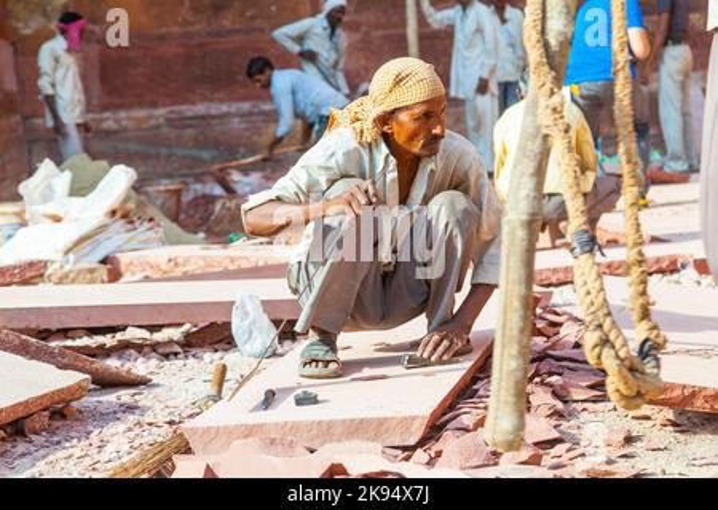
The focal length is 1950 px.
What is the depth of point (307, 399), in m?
6.588
